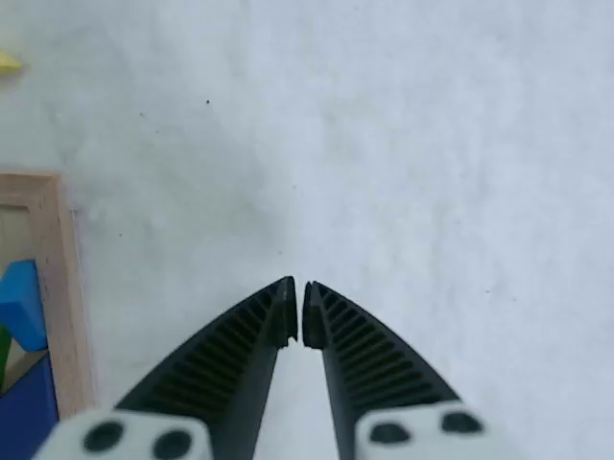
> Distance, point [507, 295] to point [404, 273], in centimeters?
approx. 3.6 centimeters
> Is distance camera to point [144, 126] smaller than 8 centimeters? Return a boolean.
false
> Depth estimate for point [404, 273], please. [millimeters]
approx. 147 millimeters
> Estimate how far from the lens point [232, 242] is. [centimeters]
approx. 14.5 centimeters
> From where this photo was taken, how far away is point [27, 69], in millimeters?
approx. 130 millimeters
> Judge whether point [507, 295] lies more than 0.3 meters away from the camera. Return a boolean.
false
